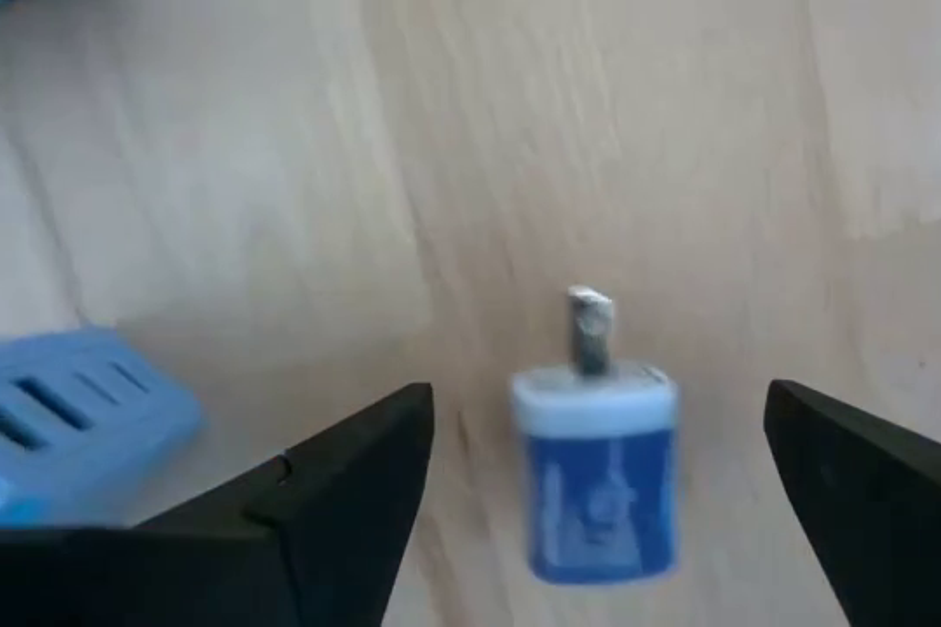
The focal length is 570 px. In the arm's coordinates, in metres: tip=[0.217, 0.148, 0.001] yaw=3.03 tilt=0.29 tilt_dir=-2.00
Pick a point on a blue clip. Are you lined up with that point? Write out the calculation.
Blue clip: pixel (593, 469)
Where the gripper would land: (607, 408)
Error right in the image ~ -0.004 m
Error up in the image ~ -0.009 m
Image right, in the arm's axes = (cos(yaw), sin(yaw)) = (cos(3.03), sin(3.03)) = (-0.994, 0.111)
Image up, in the arm's axes = (-sin(yaw), cos(yaw)) = (-0.111, -0.994)
Move = error right * image right + error up * image up = -0.004 * (-0.994, 0.111) + (-0.009) * (-0.111, -0.994) = (0.005, 0.009) m
Goal = tip + move = (0.217, 0.148) + (0.005, 0.009) = (0.222, 0.157) m
Distance to move = sqrt(0.005**2 + 0.009**2) = 0.010 m
Lined up (within 0.02 m)? 0.010 < 0.02, so yes
